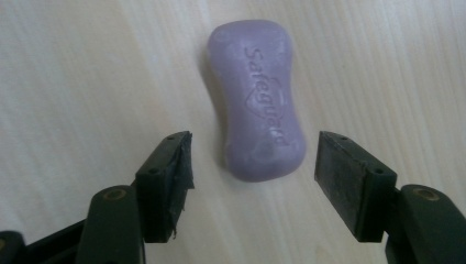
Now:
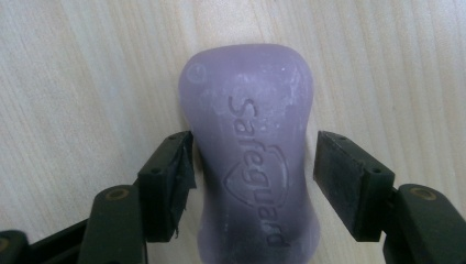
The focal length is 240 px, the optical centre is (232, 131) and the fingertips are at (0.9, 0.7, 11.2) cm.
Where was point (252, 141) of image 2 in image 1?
[260, 75]
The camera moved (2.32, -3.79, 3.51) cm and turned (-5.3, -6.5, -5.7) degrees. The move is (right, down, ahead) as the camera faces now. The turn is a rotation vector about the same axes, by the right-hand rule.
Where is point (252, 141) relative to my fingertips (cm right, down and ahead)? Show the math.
Same point in image 1: (260, 75)
Lens distortion: small
Without the rotation = (260, 75) rotated by (5.3, 6.5, 5.7) degrees = (296, 54)
Shift in y = 54 − 141 = -87 px
Pixels from centre = 54 − 131 = -77 px
Depth = (focal length × move down − pixels from centre × move ahead) ÷ shift = (240 × (-3.79) − (-77) × 3.51) ÷ (-87) = (-909.6 − (-270.27)) ÷ (-87) = -639.33 ÷ (-87) = 7.3 cm
Right of the camera = (x − centre x) × depth ÷ focal length = (252 − 232) × 7.3 ÷ 240 = 0.6 cm
Down from the camera = (y − centre y) × depth ÷ focal length = (141 − 131) × 7.3 ÷ 240 = 0.3 cm
From the fingertips = (right, down, depth) − fingertips = (0.6, 0.3, 7.3) − (0.9, 0.7, 11.2) = (-0.3, -0.4, -3.9) cm
If I closed now, would that point be between the fingertips? maybe
